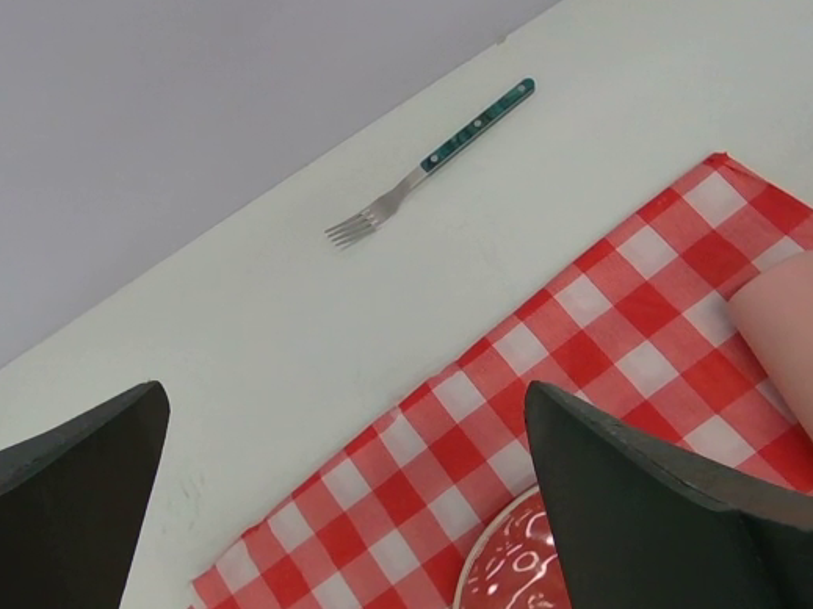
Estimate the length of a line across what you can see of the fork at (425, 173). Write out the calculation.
Actual span ≈ 21.6 cm
Edges: (333, 244), (535, 90)
Span in pixels = √((535 - 333)² + (244 - 90)²) = 254 px
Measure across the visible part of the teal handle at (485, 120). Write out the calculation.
Actual span ≈ 11.6 cm
Edges: (423, 170), (534, 82)
Span in pixels = √((534 - 423)² + (170 - 82)²) = 142 px
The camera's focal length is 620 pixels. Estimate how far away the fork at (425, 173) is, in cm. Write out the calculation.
Distance from the camera = focal length · actual span / span in pixels = 620 · 21.6 / 254 = 52.7 cm
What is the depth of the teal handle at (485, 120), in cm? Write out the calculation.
Distance from the camera = focal length · actual span / span in pixels = 620 · 11.6 / 142 = 50.6 cm
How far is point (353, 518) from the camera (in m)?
0.476
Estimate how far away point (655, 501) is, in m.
0.086
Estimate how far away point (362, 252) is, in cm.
54.0
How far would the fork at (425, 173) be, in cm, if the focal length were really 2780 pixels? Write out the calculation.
Distance from the camera = focal length · actual span / span in pixels = 2780 · 21.6 / 254 = 236.4 cm
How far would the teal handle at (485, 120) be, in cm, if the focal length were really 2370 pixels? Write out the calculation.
Distance from the camera = focal length · actual span / span in pixels = 2370 · 11.6 / 142 = 193.6 cm
